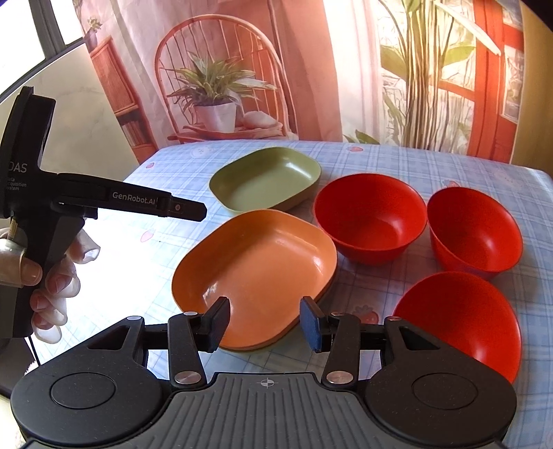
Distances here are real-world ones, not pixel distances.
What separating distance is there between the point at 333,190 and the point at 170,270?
0.222 meters

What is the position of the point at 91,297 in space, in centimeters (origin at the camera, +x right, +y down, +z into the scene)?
(-25.5, 8.5, 31.8)

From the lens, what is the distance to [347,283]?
0.806 feet

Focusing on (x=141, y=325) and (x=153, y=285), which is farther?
(x=153, y=285)

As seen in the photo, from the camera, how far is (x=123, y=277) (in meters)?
0.329

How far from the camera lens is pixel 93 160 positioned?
3.182 ft

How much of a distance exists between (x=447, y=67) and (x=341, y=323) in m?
0.507

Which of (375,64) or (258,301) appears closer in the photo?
(258,301)

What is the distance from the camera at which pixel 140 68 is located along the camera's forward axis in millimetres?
611

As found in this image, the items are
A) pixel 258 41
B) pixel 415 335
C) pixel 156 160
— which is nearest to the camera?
pixel 415 335

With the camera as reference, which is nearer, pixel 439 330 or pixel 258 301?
pixel 439 330

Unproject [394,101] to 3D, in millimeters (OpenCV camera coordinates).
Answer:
(263, -278, 410)

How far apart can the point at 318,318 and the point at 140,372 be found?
0.067 metres

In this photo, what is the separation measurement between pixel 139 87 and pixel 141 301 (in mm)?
749

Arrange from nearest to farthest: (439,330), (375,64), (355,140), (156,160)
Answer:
(439,330) → (375,64) → (355,140) → (156,160)

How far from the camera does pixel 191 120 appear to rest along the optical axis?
701 millimetres

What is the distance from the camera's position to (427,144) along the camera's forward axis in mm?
440

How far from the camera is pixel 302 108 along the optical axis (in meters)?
0.532

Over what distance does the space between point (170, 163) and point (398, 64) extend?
0.532 metres

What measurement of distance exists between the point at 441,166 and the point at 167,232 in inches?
17.79

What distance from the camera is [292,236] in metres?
0.280

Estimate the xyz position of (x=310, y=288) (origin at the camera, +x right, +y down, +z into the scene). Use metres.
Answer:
(0.045, 0.045, 0.239)

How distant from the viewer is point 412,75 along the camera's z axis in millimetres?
351
